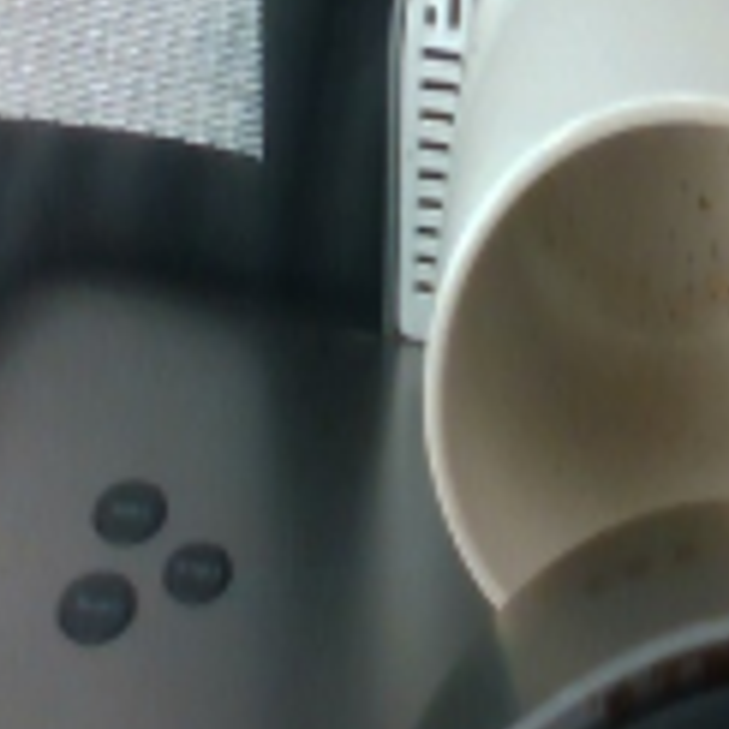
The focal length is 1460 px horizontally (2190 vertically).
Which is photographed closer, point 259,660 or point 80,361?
point 259,660

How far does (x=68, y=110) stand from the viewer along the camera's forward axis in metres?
0.403

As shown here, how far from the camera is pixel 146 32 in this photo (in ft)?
1.275

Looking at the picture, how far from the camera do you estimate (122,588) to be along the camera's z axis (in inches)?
13.09

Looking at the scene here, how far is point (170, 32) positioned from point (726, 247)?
14.9 cm

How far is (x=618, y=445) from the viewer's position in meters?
0.337

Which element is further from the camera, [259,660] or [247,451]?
[247,451]

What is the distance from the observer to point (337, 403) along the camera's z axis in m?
0.372

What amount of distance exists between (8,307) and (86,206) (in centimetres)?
2.7

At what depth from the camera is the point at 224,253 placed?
40.7cm

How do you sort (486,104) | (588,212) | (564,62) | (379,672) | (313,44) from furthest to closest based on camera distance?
(313,44)
(588,212)
(379,672)
(486,104)
(564,62)

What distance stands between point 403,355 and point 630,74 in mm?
138

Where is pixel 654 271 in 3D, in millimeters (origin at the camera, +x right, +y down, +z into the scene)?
(70, -15, 352)

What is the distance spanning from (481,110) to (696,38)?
51 millimetres

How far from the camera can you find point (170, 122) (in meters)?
0.397

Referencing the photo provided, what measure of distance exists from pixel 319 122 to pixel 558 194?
0.232 ft

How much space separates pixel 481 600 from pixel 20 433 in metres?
0.118

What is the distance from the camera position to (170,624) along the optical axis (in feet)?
1.069

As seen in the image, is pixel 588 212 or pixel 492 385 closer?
pixel 492 385

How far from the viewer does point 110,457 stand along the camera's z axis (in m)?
0.360

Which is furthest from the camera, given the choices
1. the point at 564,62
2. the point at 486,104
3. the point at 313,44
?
the point at 313,44

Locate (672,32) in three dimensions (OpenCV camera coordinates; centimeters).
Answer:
(5.6, -4.0, 26.3)

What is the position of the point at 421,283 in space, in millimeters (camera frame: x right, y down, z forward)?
(15, -14, 381)
